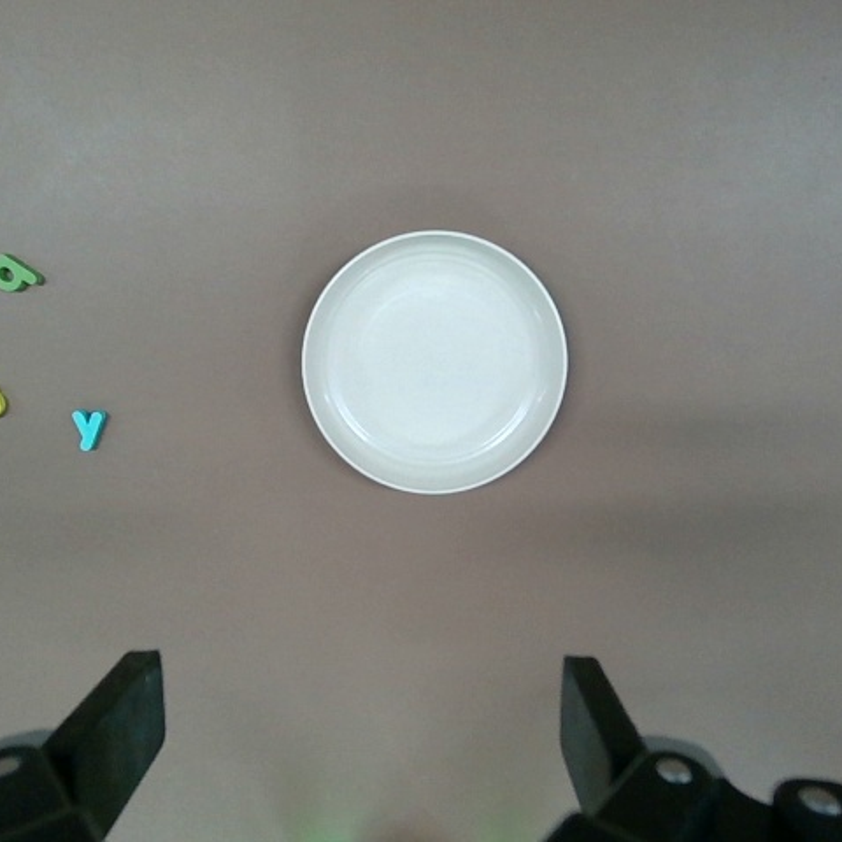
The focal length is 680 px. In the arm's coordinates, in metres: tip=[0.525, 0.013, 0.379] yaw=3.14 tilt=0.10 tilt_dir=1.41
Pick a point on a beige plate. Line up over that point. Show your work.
Beige plate: pixel (434, 362)
Where the gripper would land: (401, 398)
Gap right in the image ≈ 0.026 m
Gap up in the image ≈ 0.028 m
Image right, in the arm's axes = (cos(yaw), sin(yaw)) = (cos(3.14), sin(3.14)) = (-1.000, 0.002)
Image up, in the arm's axes = (-sin(yaw), cos(yaw)) = (-0.002, -1.000)
Move = gap right × image right + gap up × image up = 0.026 × (-1.000, 0.002) + 0.028 × (-0.002, -1.000) = (-0.026, -0.028) m
Target = tip + move = (0.525, 0.013) + (-0.026, -0.028) = (0.499, -0.015) m
Length of the move = √((-0.026)² + (-0.028)²) = 0.038 m
Lined up already (within 0.02 m)? 0.038 ≥ 0.02, so no
